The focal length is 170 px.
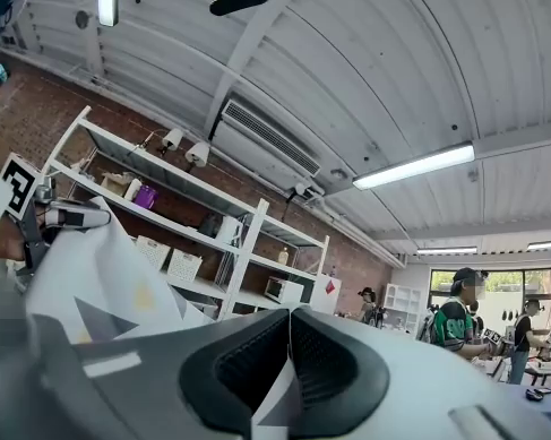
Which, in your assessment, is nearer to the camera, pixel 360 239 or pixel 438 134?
pixel 438 134

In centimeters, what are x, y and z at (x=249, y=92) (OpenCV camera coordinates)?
(-29.5, -133.8, 157.5)

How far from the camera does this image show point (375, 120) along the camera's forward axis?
1.367 metres

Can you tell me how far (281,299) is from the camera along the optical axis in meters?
1.744

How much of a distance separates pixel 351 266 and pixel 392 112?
302.6 cm

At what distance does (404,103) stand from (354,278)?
11.083 feet

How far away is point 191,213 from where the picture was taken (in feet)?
6.452

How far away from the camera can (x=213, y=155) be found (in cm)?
219.6

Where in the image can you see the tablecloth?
(267, 410)

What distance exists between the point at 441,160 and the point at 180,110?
3.049 metres

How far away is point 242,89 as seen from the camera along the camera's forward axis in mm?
1567

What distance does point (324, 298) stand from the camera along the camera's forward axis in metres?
2.047

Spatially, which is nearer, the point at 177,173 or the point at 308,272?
the point at 177,173

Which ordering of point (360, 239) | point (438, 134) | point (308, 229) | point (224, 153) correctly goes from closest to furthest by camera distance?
1. point (438, 134)
2. point (224, 153)
3. point (308, 229)
4. point (360, 239)

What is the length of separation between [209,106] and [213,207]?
1268 mm

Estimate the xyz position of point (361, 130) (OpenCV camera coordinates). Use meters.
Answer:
(0.869, -0.943, 1.536)

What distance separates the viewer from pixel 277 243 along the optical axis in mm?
2519

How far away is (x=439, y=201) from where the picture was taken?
1886mm
